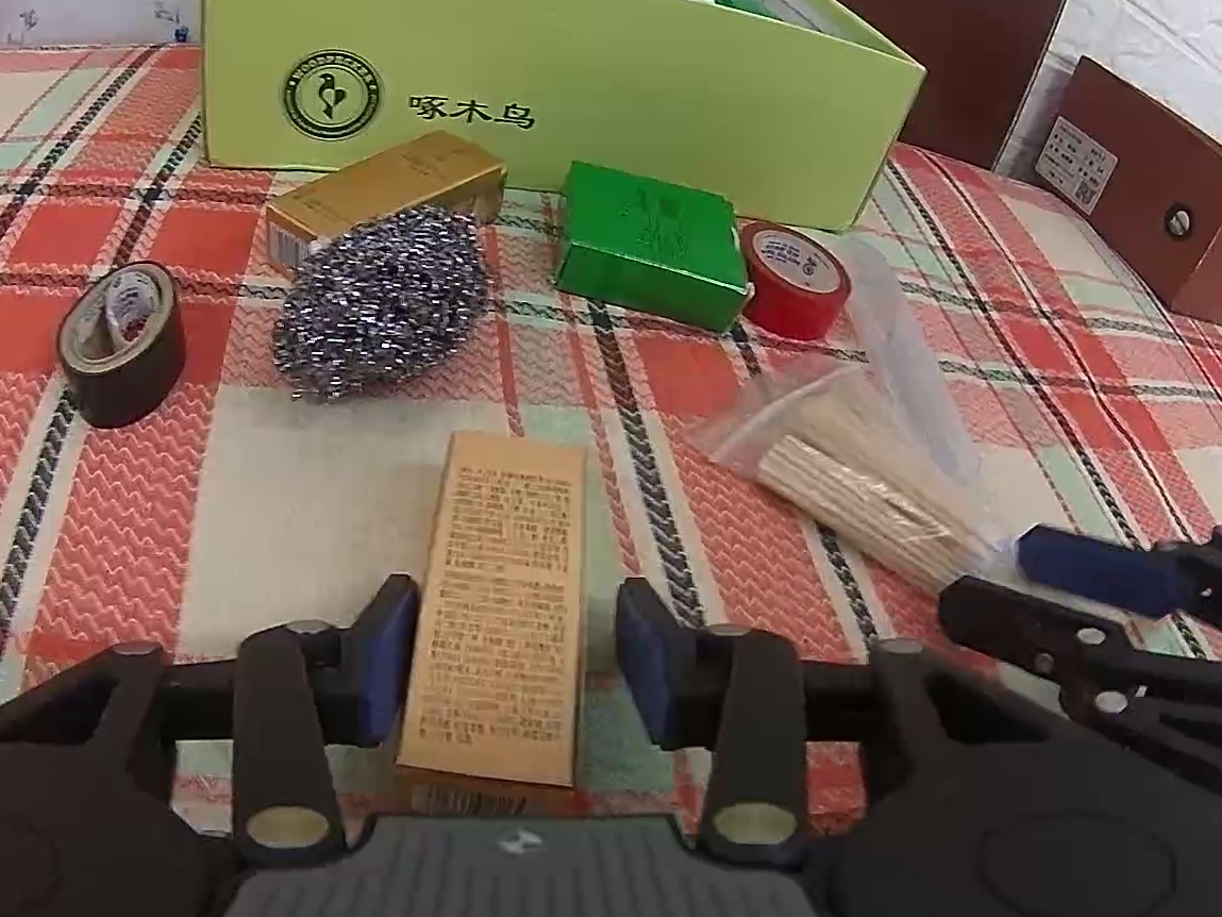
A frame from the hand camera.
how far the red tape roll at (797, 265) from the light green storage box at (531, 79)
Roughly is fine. They're about 12 cm apart.
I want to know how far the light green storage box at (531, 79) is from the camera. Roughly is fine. Looks like 26 cm.
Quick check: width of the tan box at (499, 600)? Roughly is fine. Roughly 3 cm.
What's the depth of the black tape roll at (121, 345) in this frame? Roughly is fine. 18 cm.
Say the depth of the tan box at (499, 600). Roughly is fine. Approximately 14 cm.
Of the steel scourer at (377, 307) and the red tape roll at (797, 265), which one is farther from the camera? The red tape roll is the more distant one.
